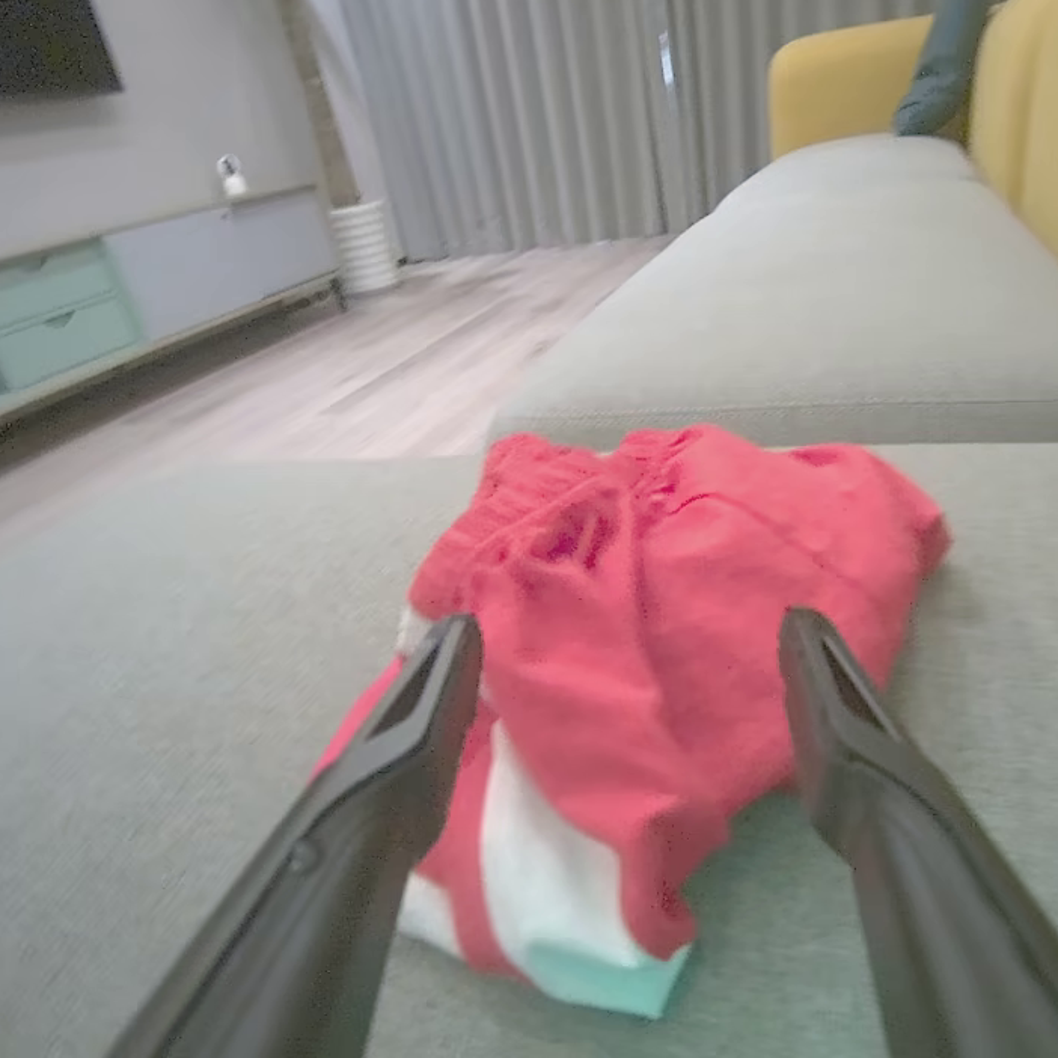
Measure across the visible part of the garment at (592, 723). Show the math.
Actual span ~ 15.9 cm
Edges: (455, 954), (757, 448)
Span in pixels = sqrt((757 - 455)**2 + (954 - 448)**2) = 589 px
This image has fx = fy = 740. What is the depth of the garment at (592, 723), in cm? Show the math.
Distance from the camera = focal length * actual span / span in pixels = 740 * 15.9 / 589 = 20.0 cm
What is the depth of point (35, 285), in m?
1.940
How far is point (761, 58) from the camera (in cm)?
309.7
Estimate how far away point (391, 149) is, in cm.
373.0
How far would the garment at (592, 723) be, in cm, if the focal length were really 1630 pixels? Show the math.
Distance from the camera = focal length * actual span / span in pixels = 1630 * 15.9 / 589 = 44.0 cm
